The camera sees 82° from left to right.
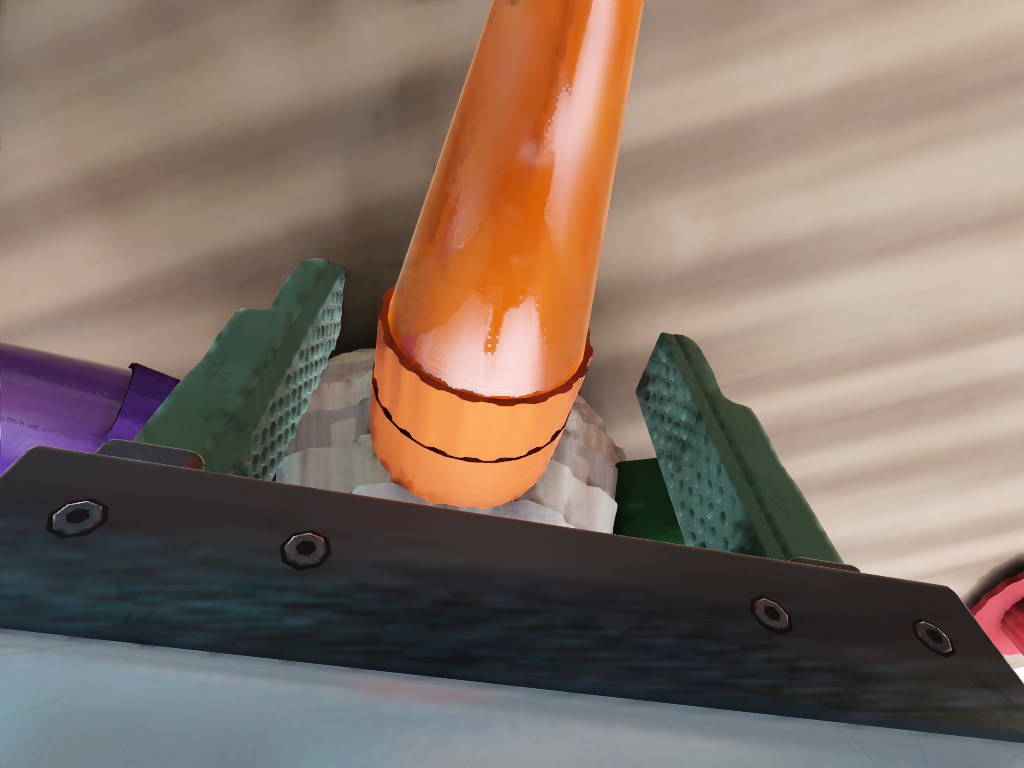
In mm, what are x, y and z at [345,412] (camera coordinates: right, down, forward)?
(-54, 9, 189)

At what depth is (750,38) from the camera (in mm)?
217

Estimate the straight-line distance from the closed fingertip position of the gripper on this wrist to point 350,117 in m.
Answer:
0.128

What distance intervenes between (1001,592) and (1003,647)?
0.069 m

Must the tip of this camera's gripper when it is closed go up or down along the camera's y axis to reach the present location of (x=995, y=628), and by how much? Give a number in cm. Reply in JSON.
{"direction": "down", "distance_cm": 18.3}

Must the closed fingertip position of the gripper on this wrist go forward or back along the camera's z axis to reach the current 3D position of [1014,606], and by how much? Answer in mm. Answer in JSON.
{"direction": "forward", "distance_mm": 239}

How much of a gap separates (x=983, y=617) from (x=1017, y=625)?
0.018m

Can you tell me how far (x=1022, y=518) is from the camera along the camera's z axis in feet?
1.199

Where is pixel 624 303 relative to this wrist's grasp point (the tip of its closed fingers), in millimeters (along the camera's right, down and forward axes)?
(55, -24, 120)

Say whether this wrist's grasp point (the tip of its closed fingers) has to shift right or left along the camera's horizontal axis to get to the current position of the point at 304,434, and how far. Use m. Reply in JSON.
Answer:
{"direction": "left", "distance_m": 0.063}

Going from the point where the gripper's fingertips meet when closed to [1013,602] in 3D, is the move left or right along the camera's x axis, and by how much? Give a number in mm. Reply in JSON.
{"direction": "right", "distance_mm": 338}

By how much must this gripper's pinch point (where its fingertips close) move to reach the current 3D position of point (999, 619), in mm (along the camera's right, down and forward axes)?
(336, 174, 249)

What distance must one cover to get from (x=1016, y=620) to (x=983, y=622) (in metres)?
0.018

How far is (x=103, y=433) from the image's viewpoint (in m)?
0.156

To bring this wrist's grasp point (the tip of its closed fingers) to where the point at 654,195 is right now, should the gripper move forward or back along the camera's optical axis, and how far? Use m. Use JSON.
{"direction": "forward", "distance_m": 0.094}

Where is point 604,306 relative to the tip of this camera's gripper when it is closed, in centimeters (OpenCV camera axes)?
(4.6, -2.3, 12.0)

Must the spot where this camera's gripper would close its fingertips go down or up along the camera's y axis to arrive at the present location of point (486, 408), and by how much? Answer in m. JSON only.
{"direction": "down", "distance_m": 0.019}

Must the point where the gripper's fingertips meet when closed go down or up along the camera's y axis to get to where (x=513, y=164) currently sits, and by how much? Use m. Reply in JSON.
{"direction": "up", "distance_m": 0.028}

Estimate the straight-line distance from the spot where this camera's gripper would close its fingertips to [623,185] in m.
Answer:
0.125

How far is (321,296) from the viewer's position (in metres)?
0.125
